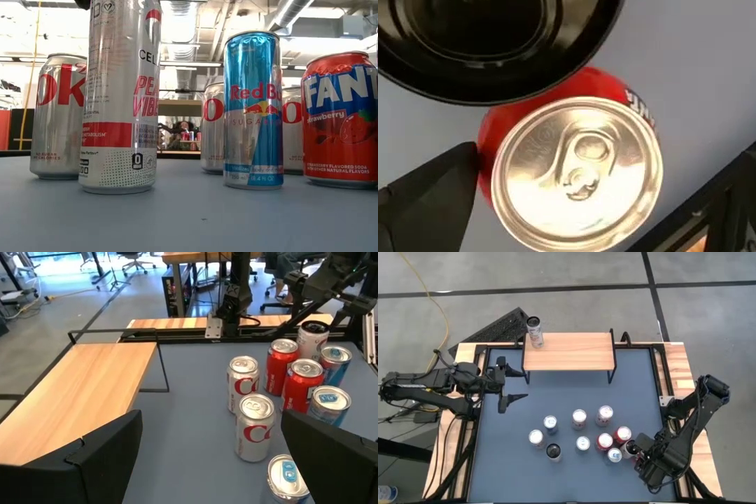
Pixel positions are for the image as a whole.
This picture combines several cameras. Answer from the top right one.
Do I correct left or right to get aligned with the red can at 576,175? Left
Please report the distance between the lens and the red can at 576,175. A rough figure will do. About 11 centimetres
